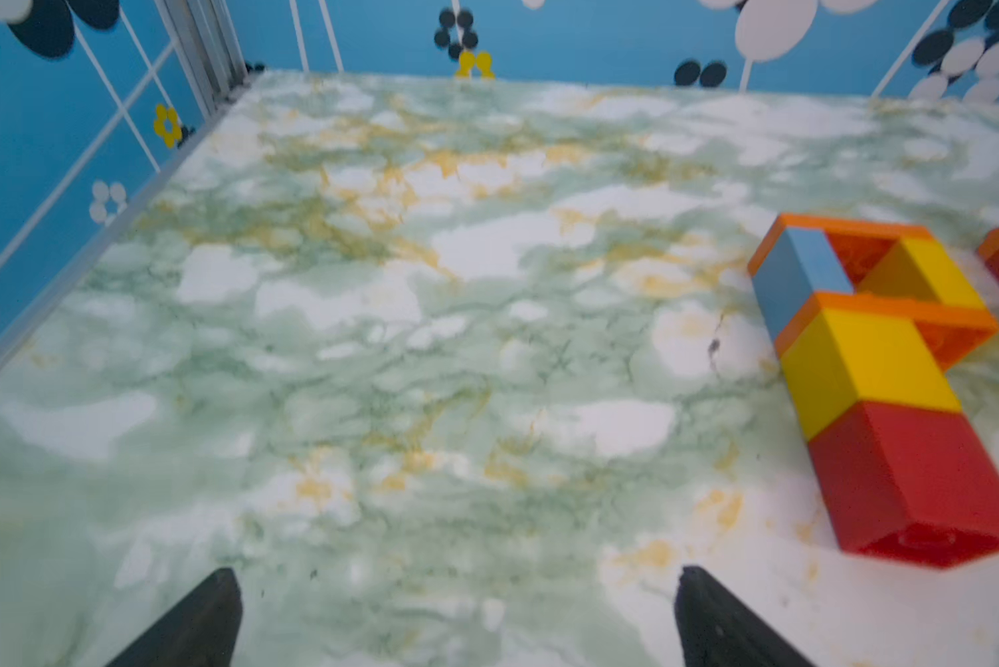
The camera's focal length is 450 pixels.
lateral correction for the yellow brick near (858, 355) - right
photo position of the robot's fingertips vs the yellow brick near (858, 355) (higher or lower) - lower
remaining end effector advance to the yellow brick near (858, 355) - 8 centimeters
